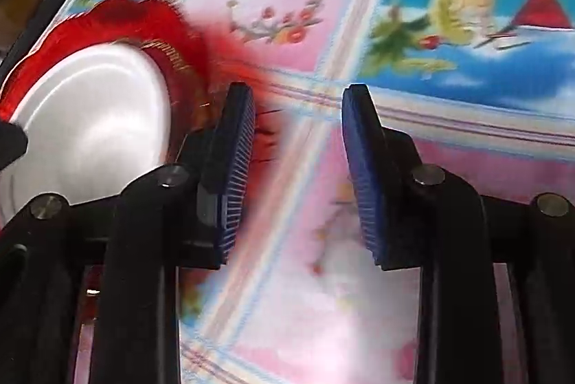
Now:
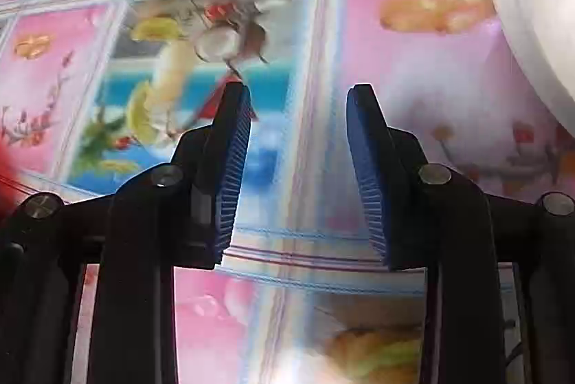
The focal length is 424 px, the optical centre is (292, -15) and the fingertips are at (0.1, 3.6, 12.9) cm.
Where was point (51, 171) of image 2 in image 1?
[323, 69]
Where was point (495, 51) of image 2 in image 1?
out of view
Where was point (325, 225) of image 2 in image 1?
out of view
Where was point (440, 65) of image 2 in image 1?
out of view
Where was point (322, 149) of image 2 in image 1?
out of view
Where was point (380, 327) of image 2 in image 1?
out of view
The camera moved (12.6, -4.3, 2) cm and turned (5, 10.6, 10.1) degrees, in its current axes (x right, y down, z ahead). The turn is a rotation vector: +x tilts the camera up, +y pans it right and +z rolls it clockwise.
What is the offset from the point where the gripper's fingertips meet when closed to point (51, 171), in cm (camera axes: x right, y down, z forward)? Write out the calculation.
Same point in image 1: (323, 69)
Lens distortion: too large to triangulate
Estimated depth: about 20.0 cm
Right of the camera: about -14.0 cm
Down from the camera: about 10.7 cm
Offset = (right, down, depth) - fingertips = (-14.0, 10.7, 20.0) - (0.1, 3.6, 12.9) = (-14.1, 7.1, 7.1) cm
Between the fingers? no
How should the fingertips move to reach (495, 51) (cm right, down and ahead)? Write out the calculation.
Same point in image 1: out of view, so can't triangulate
Estimated depth: about 16.1 cm
Right of the camera: about 8.5 cm
Down from the camera: about 2.8 cm
Offset = (right, down, depth) - fingertips = (8.5, 2.8, 16.1) - (0.1, 3.6, 12.9) = (8.4, -0.8, 3.2) cm
Between the fingers? no
